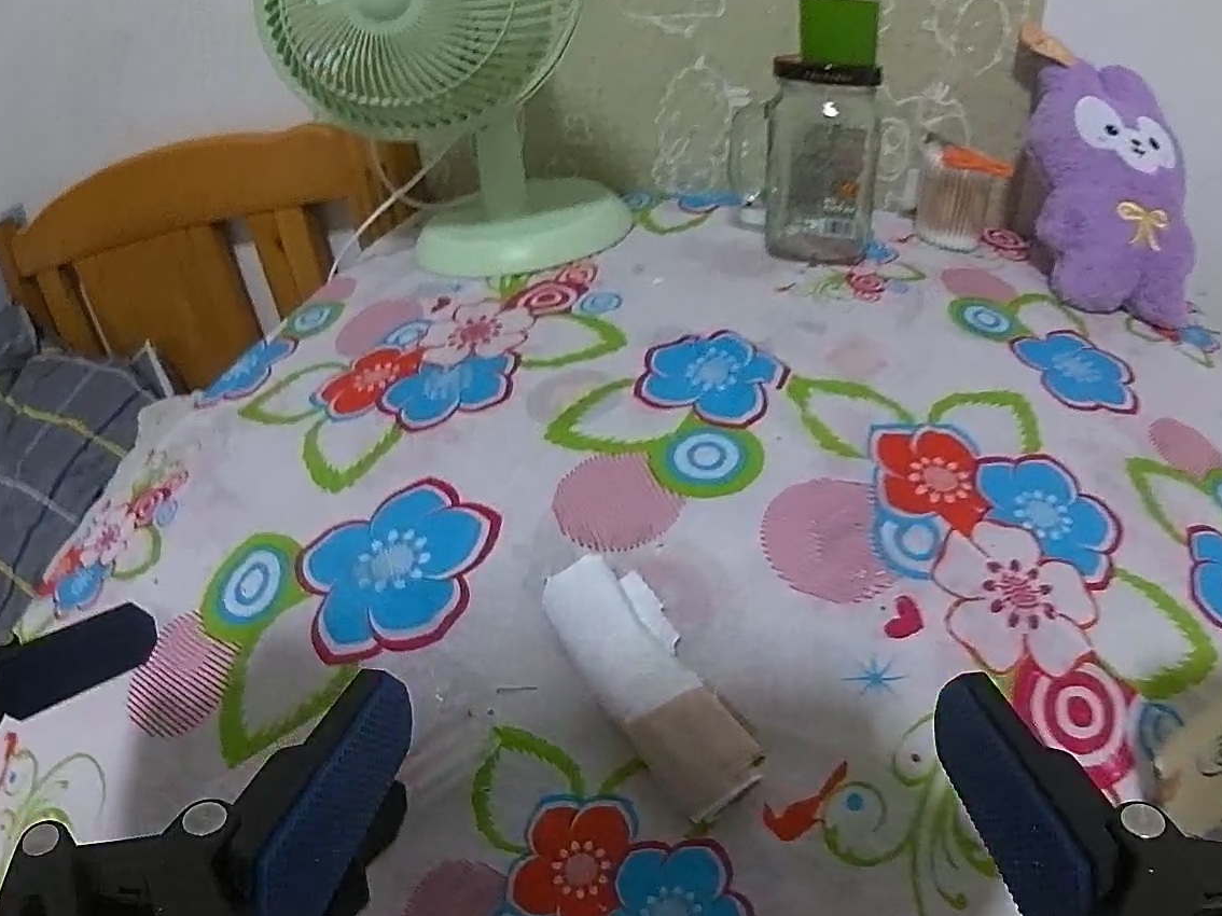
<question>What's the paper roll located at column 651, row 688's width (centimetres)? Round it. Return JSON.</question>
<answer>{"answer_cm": 3}</answer>
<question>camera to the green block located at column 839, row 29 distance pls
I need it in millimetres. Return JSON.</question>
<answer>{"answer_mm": 324}</answer>
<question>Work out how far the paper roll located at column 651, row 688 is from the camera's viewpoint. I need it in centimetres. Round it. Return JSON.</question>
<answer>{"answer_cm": 19}</answer>
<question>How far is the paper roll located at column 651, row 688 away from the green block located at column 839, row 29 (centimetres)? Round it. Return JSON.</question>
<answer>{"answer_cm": 38}</answer>
